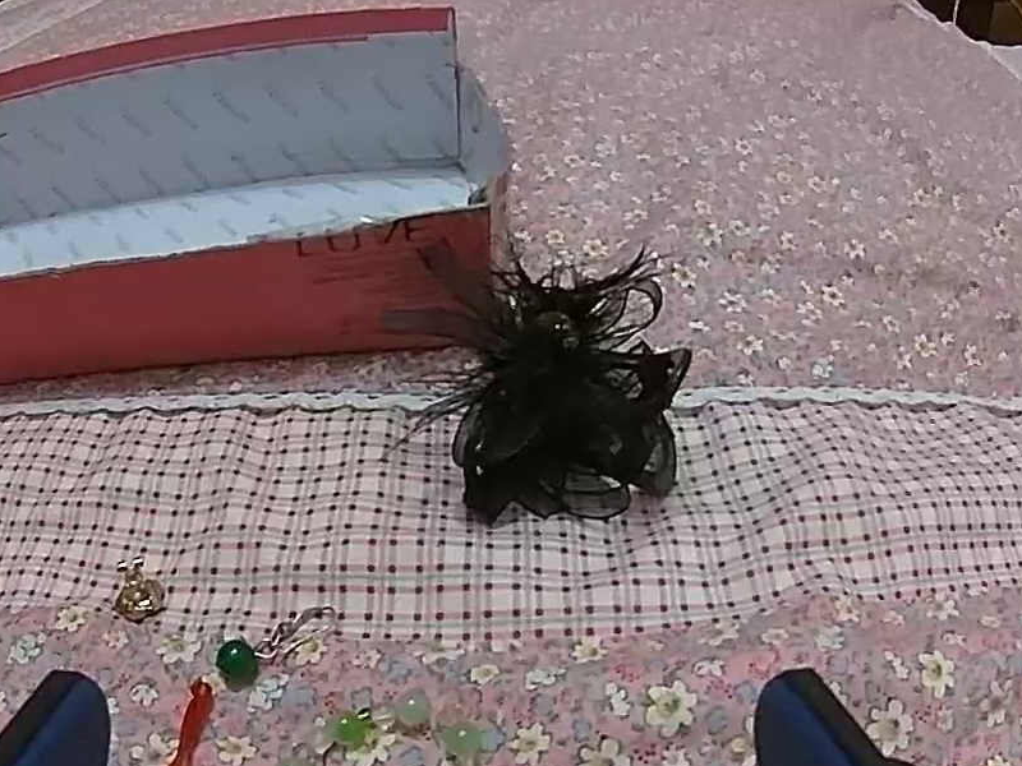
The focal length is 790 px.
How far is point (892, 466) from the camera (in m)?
0.214
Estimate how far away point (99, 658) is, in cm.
18.7
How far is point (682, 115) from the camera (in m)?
0.412
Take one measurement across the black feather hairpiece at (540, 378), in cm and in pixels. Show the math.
Real size ≈ 7.1 cm
Opposite edges: (537, 518), (543, 276)
Size in pixels = √((543 − 537)² + (518 − 276)²) = 242 px
